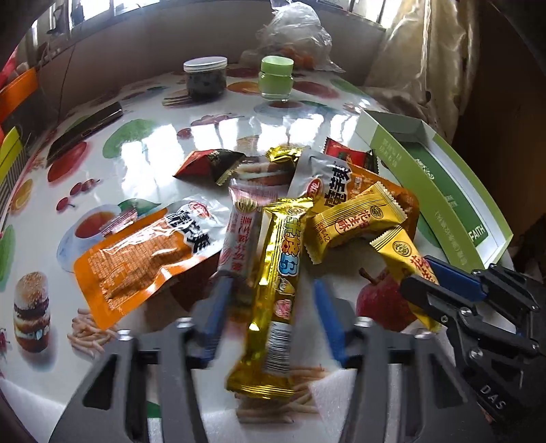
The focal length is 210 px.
(1) Checking: how far is pixel (241, 401) from my camera right now (inches)? Answer in JSON.
Solution: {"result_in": 3.6}
(2) Measure the straight-line distance from pixel (317, 196) to pixel (289, 247). (in inches) Answer in JSON.
Solution: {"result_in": 2.3}
(3) Depth to pixel (247, 258), please. (in inches) Answer in JSON.
Solution: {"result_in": 4.7}
(4) What's the z-distance of pixel (236, 175) from the camera (inches)? Answer in JSON.
Solution: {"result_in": 7.0}
(5) Roughly how far is pixel (247, 258) from pixel (407, 339) in the actual scene (inches)? Answer in JSON.
Solution: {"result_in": 3.6}
(6) i need the depth for pixel (289, 247)
(in inches) Answer in JSON.
Solution: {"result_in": 4.7}
(7) Pixel (407, 339) is it farther from camera than pixel (378, 311)? Answer in JSON.
Solution: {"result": false}
(8) the depth at pixel (317, 196) (inches)? Answer in JSON.
Solution: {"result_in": 6.2}
